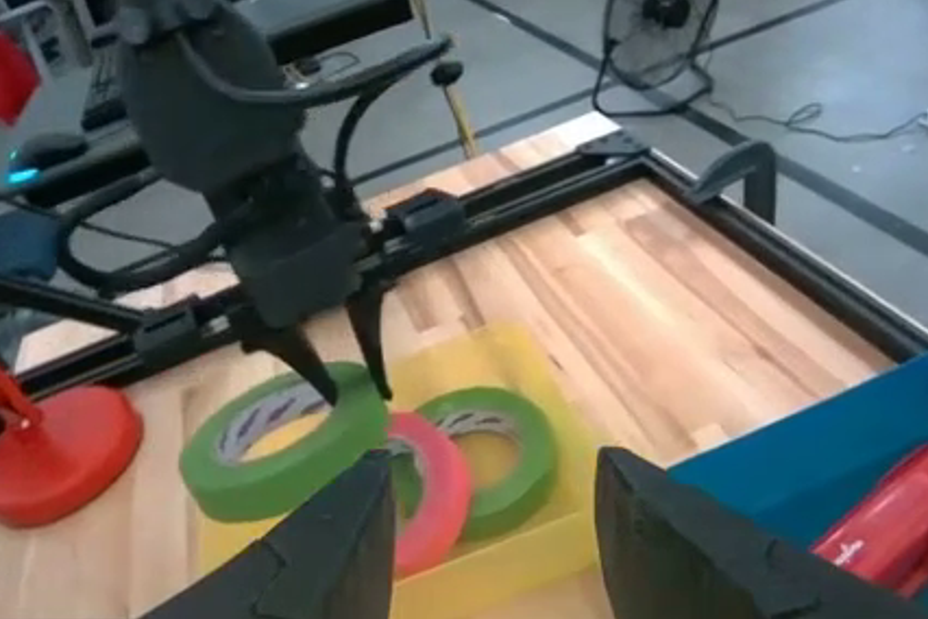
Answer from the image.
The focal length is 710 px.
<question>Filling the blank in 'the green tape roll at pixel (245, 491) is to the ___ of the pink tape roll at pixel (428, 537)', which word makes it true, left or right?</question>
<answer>left</answer>
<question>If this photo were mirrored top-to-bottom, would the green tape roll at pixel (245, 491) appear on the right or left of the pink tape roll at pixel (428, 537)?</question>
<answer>left</answer>
